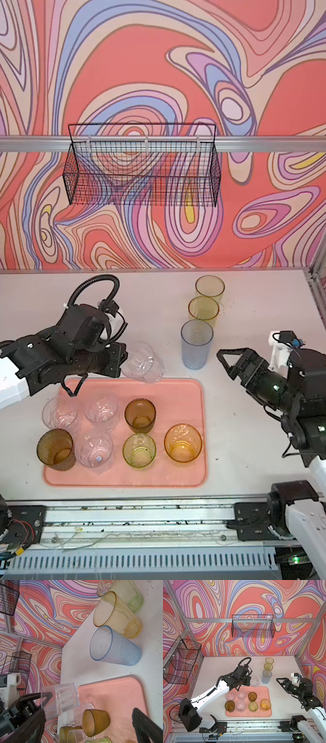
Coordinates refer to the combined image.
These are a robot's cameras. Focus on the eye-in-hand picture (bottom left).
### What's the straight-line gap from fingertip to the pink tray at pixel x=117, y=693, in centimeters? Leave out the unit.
25.0

